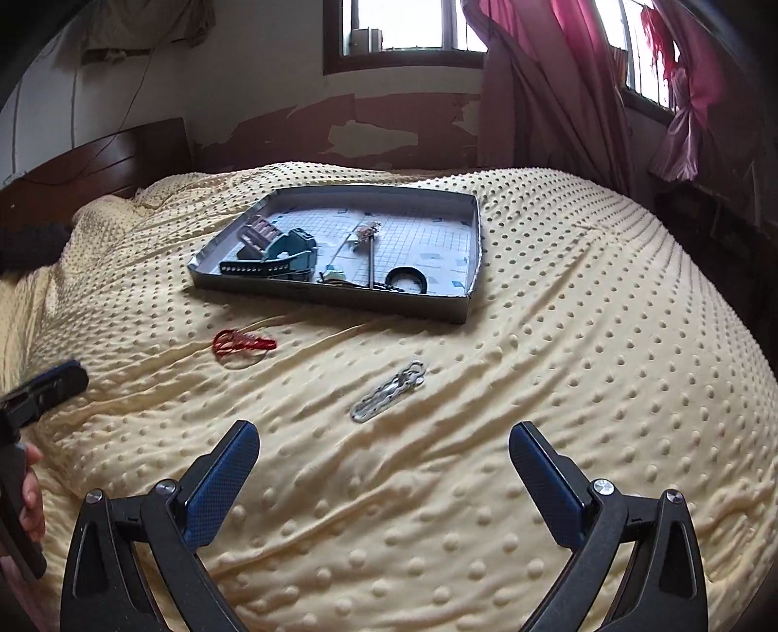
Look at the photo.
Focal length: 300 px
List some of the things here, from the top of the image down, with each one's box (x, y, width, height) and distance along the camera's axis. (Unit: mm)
1. gray shallow box: [188, 185, 294, 139]; 378 mm
2. black round ring: [385, 266, 43, 29]; 306 mm
3. red hair clip: [212, 329, 65, 29]; 250 mm

